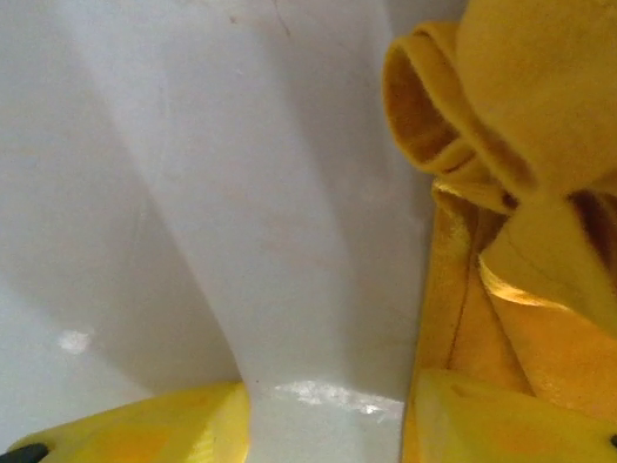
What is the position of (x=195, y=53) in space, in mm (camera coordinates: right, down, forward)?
(-18, -29, 75)

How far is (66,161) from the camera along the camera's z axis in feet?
0.256

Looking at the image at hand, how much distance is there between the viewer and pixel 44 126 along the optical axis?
76 mm

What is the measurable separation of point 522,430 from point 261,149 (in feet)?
0.197

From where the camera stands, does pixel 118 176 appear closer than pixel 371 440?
Yes

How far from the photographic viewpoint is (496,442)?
0.062 meters

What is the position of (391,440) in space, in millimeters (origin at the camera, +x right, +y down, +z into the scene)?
(18, 46, 101)

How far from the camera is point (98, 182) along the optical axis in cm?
7.9

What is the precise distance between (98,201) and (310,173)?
0.122 feet

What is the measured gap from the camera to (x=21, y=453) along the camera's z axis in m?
0.063

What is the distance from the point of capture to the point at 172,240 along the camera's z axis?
8.3cm

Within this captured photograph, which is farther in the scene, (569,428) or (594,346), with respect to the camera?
(594,346)

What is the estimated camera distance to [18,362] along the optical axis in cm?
8.8

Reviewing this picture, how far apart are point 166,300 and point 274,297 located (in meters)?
0.020

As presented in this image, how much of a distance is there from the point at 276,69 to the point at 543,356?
2.97 inches

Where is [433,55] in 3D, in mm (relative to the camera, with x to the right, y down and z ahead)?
(20, -28, 72)

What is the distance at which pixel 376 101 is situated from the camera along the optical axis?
0.079 m

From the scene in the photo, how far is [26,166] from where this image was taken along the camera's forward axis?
7.8 centimetres

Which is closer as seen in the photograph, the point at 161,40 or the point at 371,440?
the point at 161,40

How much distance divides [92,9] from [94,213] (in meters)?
0.033

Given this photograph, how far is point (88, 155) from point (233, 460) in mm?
61
